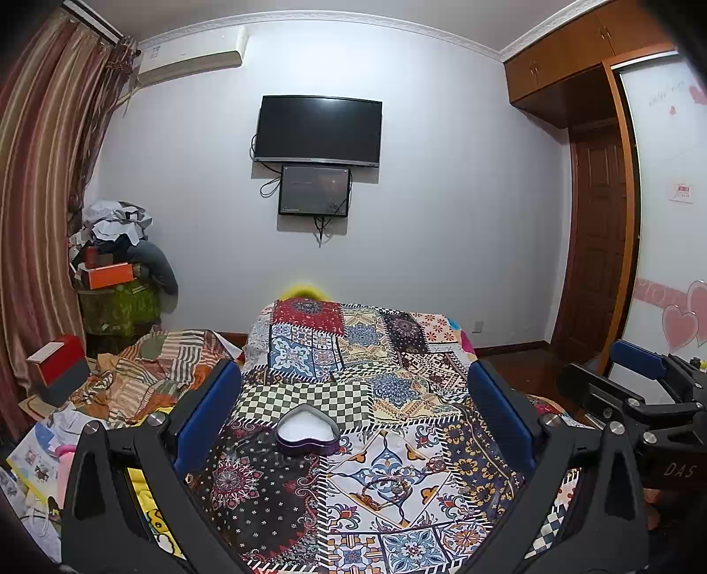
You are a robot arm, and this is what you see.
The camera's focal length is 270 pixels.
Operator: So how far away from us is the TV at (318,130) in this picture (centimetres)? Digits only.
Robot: 137.9
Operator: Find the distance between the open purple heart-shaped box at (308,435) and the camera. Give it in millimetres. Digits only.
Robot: 372
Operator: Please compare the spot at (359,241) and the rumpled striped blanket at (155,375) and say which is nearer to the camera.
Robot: rumpled striped blanket at (155,375)
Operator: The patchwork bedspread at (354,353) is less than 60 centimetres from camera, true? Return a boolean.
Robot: false
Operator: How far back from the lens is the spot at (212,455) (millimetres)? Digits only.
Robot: 315
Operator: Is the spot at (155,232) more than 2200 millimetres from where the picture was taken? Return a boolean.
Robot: false
